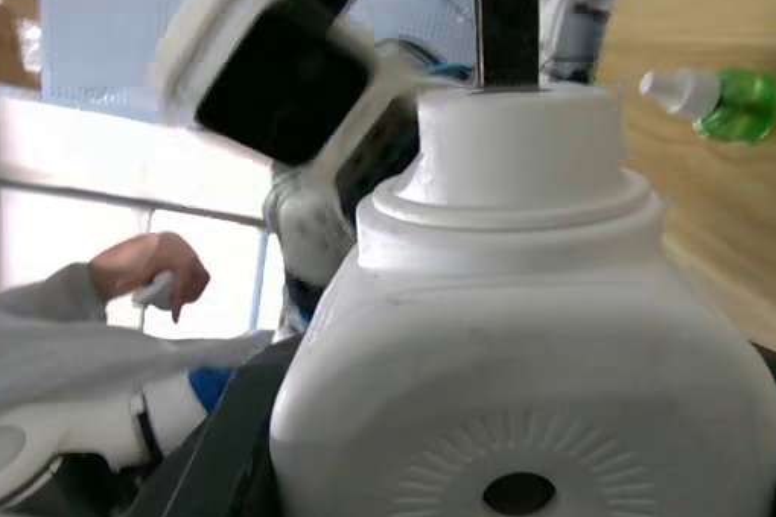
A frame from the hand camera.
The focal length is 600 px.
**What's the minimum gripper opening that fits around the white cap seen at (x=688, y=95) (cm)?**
2.5

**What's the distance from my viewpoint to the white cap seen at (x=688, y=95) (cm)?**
34.4

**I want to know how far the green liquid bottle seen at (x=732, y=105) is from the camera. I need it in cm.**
34.6

